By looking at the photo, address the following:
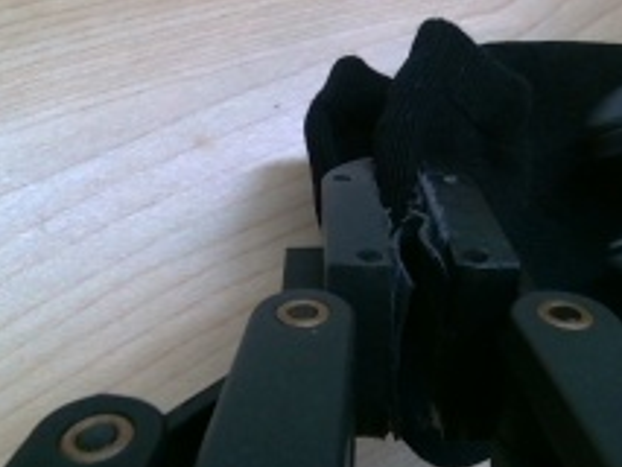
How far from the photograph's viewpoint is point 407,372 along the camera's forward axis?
0.090m

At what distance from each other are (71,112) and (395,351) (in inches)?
3.65

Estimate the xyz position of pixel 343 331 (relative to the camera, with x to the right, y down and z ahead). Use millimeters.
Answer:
(4, 11, 71)

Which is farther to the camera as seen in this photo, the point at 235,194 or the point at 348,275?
the point at 235,194

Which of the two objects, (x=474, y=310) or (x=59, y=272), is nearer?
(x=474, y=310)

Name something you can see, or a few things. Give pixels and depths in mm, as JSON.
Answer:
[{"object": "sock", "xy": [442, 94], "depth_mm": 100}]

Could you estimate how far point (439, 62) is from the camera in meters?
0.099

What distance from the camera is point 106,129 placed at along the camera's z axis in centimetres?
14.0

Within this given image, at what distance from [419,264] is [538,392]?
2.7cm

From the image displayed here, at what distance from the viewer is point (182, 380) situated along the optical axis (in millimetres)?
134

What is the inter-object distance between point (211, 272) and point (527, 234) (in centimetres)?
6.7

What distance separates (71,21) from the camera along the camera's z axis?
0.466ft

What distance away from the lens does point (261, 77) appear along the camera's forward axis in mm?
153

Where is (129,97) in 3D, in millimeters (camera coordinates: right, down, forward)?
(-41, -31, 143)

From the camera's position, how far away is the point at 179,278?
138 millimetres

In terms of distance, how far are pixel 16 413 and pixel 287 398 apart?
3.33 inches

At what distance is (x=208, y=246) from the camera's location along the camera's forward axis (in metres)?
0.142

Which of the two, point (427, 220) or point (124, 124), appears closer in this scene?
point (427, 220)
